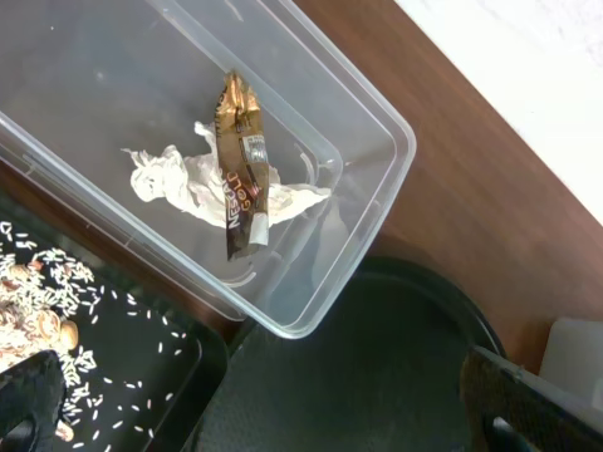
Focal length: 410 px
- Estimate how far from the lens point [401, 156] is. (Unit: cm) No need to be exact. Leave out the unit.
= 31
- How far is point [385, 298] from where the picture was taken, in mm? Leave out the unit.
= 410
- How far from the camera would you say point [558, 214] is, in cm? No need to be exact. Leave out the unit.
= 57
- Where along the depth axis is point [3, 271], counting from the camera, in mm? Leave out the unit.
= 258
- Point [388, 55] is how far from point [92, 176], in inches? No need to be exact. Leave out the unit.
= 14
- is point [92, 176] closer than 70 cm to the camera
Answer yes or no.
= Yes.
